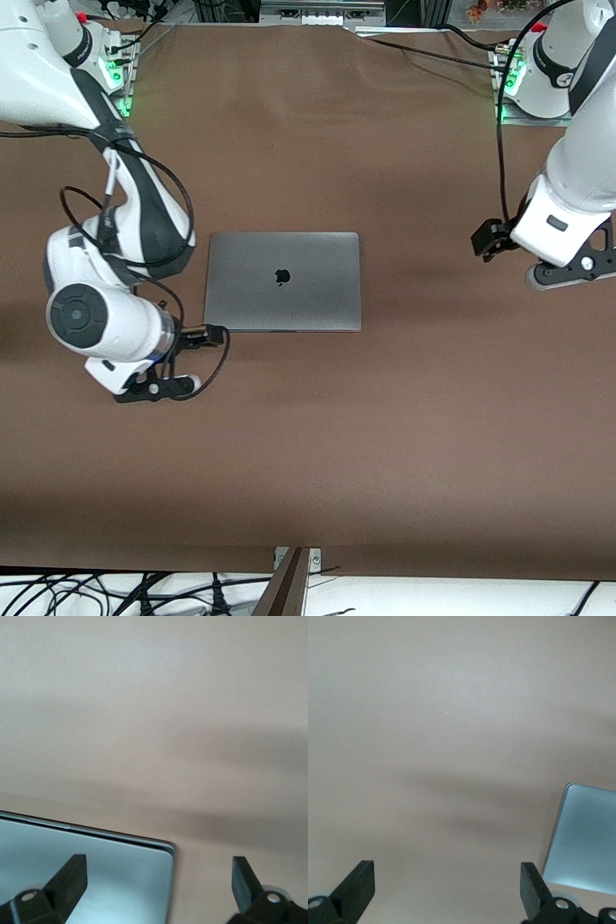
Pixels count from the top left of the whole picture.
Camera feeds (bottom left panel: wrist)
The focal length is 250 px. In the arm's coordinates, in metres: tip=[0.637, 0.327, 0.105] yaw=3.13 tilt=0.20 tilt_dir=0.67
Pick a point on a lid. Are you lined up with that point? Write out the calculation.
Lid: at (118, 873)
Spot straight below the gripper: (182, 802)
Error right in the image ≈ -0.076 m
Error up in the image ≈ -0.090 m
Image right, in the arm's axes = (cos(yaw), sin(yaw)) = (cos(3.13), sin(3.13)) = (-1.000, 0.012)
Image up, in the arm's axes = (-sin(yaw), cos(yaw)) = (-0.012, -1.000)
Move = error right × image right + error up × image up = -0.076 × (-1.000, 0.012) + (-0.090) × (-0.012, -1.000) = (0.077, 0.089) m
Target = tip + move = (0.637, 0.327) + (0.077, 0.089) = (0.714, 0.416) m
Length of the move = √(0.077² + 0.089²) = 0.118 m
Lined up (within 0.02 m)? 0.118 ≥ 0.02, so no
